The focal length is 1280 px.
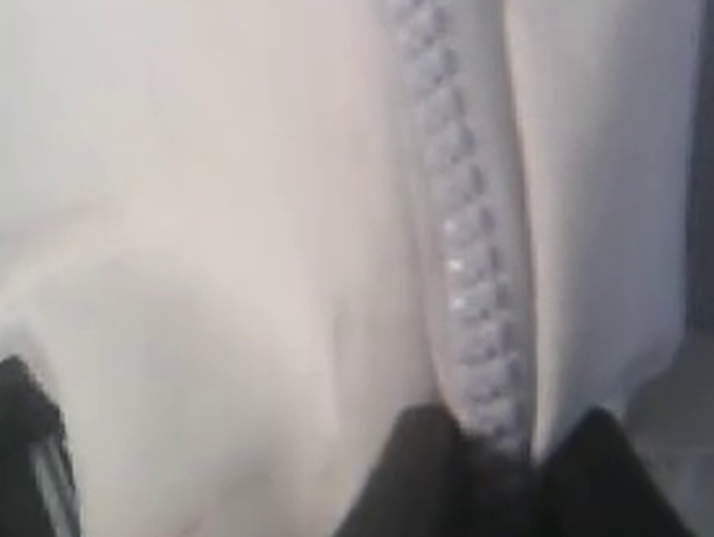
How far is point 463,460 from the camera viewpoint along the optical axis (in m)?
0.105

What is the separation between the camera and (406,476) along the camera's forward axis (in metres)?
0.100

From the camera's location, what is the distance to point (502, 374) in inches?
4.14

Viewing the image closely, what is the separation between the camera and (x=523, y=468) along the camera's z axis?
0.104 meters

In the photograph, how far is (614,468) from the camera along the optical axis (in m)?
0.100

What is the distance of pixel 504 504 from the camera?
0.336 ft

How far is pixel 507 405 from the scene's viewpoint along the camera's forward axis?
10.6cm

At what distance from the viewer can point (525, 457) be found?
10.5 centimetres
